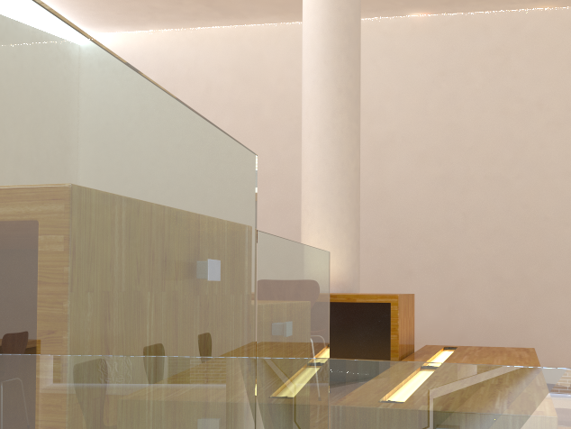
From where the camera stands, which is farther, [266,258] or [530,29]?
[530,29]

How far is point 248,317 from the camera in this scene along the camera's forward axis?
5.54ft

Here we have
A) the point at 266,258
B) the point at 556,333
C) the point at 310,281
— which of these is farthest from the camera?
the point at 556,333

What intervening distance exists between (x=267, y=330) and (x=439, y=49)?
588cm

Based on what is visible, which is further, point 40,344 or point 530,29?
point 530,29

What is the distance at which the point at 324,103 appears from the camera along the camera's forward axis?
18.7 ft

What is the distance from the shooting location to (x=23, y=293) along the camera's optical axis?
787mm

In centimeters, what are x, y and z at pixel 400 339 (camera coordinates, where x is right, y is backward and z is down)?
(68, -469, 74)

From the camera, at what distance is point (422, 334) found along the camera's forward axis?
7093 millimetres

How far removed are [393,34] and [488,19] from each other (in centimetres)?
84

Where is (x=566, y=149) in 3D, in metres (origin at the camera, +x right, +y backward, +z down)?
(2.39, -6.91, -0.55)

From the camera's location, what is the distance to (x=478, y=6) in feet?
23.3

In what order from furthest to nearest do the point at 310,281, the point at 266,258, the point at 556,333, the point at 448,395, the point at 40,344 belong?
the point at 556,333, the point at 448,395, the point at 310,281, the point at 266,258, the point at 40,344

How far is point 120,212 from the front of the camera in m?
1.03

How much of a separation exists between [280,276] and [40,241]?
122 cm

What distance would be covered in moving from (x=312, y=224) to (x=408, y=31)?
8.51 feet

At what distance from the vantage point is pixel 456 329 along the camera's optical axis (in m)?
7.02

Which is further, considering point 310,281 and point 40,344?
point 310,281

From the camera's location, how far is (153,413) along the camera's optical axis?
44.6 inches

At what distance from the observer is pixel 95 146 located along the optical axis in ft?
3.16

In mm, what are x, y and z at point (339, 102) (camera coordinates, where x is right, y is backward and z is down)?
(384, -5710, -789)

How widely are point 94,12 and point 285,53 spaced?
72.6 inches

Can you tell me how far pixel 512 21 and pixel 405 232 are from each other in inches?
81.2
